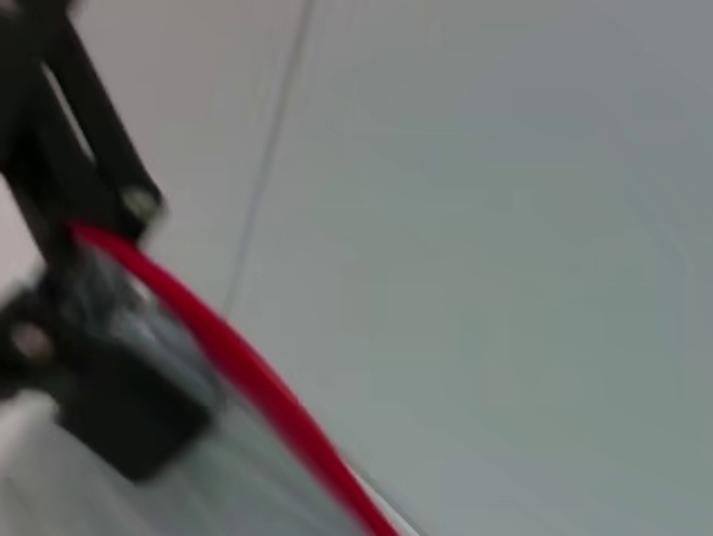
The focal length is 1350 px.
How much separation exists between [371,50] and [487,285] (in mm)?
120

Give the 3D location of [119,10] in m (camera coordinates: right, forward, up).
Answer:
(-0.124, 0.748, 0.136)

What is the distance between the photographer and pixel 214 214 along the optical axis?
0.685 m

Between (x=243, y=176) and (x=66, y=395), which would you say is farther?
(x=243, y=176)

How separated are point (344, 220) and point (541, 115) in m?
0.125

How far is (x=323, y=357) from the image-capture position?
61.8 centimetres

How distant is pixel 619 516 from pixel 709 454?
4.8 centimetres

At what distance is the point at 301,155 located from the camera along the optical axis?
62.5 cm

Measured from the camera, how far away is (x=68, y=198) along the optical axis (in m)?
0.174

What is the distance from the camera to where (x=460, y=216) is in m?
0.542

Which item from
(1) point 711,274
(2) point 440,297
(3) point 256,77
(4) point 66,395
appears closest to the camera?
(4) point 66,395

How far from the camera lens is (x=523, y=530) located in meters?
0.519

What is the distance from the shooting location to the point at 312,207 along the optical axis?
2.030 feet

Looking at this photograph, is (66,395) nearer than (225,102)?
Yes

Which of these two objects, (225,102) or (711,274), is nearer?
(711,274)

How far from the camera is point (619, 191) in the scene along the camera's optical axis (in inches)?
18.77

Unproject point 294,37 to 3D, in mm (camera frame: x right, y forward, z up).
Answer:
(-27, 625, 103)

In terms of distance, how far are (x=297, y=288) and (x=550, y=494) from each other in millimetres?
177

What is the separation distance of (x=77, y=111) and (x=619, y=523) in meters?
0.348

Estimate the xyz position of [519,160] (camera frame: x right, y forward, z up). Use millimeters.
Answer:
(62, 516, 41)

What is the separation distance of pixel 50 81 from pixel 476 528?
15.54 inches

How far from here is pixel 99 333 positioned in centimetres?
16.6

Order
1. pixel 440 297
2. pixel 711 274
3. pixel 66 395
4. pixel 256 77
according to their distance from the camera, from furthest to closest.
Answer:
pixel 256 77 → pixel 440 297 → pixel 711 274 → pixel 66 395
